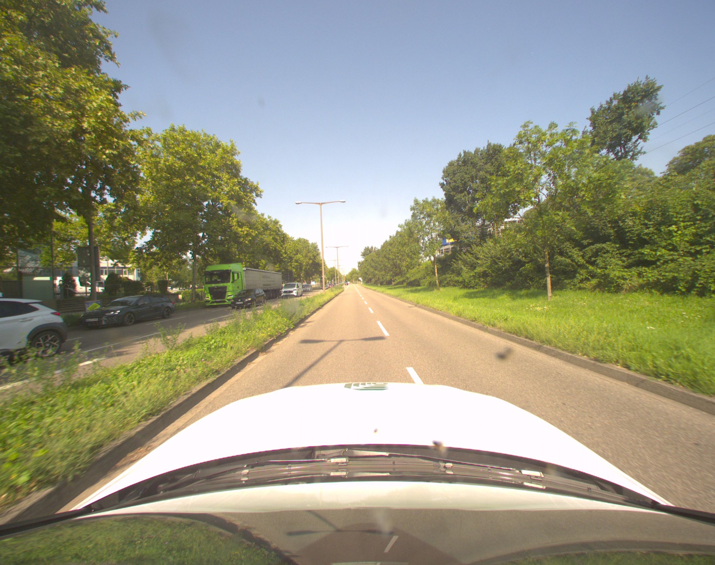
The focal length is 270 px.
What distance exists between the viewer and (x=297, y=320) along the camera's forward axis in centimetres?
933

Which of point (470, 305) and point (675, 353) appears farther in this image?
point (470, 305)

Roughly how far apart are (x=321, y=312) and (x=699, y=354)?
1285cm

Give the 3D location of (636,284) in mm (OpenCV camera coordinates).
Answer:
(10497, 141, 10259)

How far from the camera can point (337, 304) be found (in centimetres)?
1956

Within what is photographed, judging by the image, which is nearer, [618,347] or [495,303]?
[618,347]

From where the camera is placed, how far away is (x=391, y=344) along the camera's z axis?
667 centimetres

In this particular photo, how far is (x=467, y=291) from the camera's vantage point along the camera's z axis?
2094cm

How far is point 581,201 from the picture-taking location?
939 cm

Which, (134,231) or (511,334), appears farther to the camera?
(134,231)

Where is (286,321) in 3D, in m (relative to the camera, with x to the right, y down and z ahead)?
(-2.46, 1.31, 8.65)

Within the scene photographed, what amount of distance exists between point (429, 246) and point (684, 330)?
2014 centimetres

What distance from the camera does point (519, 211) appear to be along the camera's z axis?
1315cm

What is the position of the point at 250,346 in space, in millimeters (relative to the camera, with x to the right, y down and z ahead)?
(-2378, 1386, 5696)

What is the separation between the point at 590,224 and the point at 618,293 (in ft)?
13.3

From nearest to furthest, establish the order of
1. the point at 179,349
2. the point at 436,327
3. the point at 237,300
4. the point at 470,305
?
the point at 179,349
the point at 436,327
the point at 470,305
the point at 237,300

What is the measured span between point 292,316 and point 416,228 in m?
18.3

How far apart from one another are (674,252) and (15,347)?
64.7ft

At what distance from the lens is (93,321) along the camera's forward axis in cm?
1186

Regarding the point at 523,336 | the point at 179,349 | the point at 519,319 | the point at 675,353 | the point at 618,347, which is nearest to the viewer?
the point at 675,353

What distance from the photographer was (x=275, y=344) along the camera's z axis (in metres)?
6.83

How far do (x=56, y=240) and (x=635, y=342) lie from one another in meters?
23.6

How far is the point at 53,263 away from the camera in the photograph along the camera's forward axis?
21618mm
